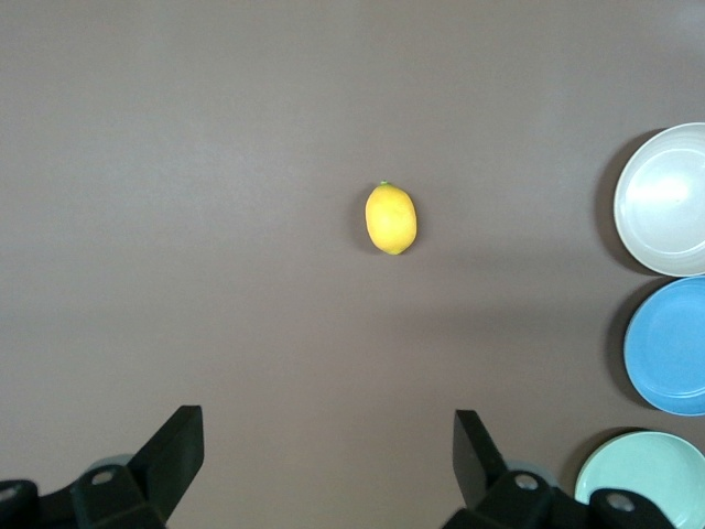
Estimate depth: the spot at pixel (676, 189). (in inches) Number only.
22.3
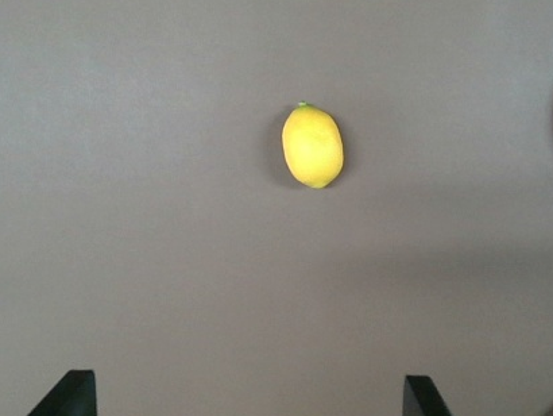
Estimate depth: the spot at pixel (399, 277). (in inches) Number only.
24.1
